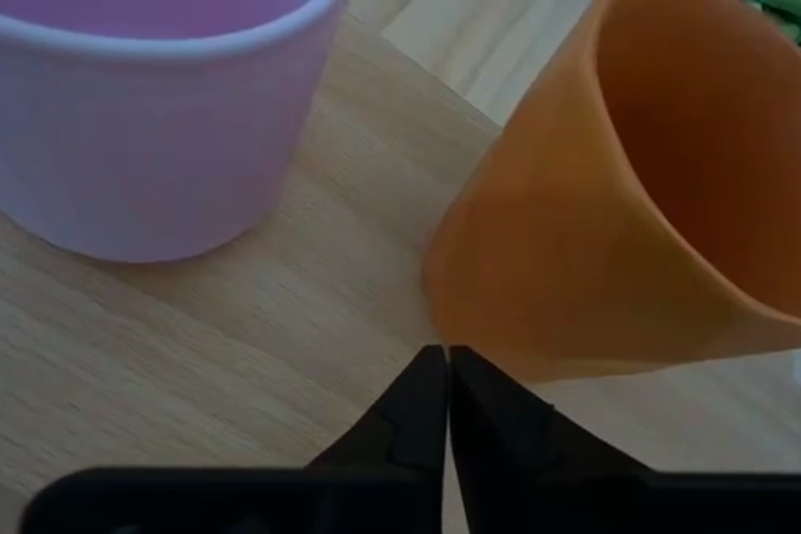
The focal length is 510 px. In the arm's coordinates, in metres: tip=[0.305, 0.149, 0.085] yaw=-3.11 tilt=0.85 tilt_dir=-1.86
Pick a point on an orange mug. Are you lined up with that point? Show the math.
Orange mug: pixel (714, 151)
Where the gripper would land if it went straight down: (383, 419)
Offset right in the image ≈ 0.073 m
Offset up in the image ≈ 0.066 m
Image right, in the arm's axes = (cos(yaw), sin(yaw)) = (cos(-3.11), sin(-3.11)) = (-1.000, -0.032)
Image up, in the arm's axes = (-sin(yaw), cos(yaw)) = (0.032, -1.000)
Move = offset right × image right + offset up × image up = 0.073 × (-1.000, -0.032) + 0.066 × (0.032, -1.000) = (-0.071, -0.068) m
Goal = tip + move = (0.305, 0.149) + (-0.071, -0.068) = (0.234, 0.081) m
Distance to move = √((-0.071)² + (-0.068)²) = 0.098 m
Lined up (within 0.02 m)? 0.098 ≥ 0.02, so no
